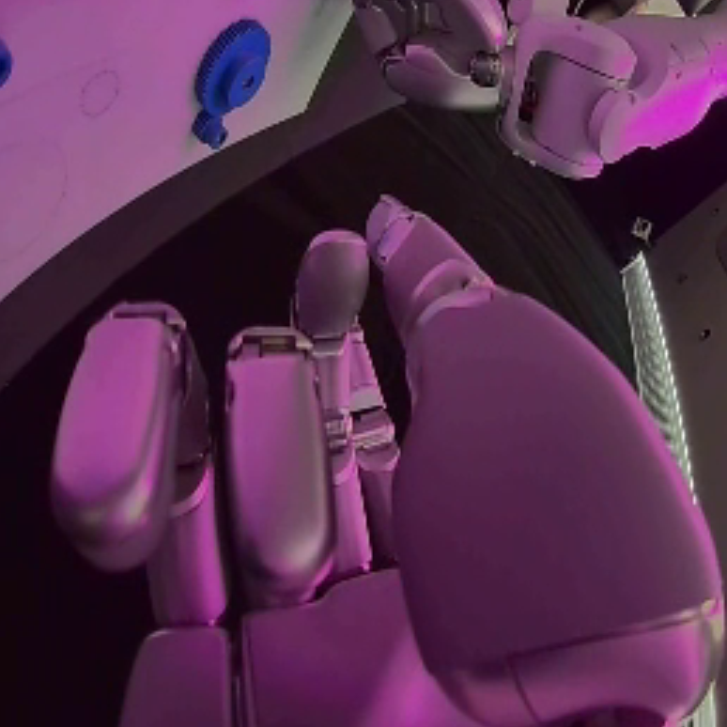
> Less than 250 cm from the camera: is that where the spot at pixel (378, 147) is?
Yes.
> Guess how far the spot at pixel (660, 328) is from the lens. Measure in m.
Depth: 1.897 m.
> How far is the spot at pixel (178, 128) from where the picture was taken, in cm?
Close to 24.3 cm.
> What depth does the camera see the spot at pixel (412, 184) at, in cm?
Roughly 126.5 cm from the viewpoint.
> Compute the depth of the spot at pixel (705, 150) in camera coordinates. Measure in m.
Maybe 1.866 m.
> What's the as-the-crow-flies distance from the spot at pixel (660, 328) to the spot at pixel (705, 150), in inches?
That's roughly 50.0 in.
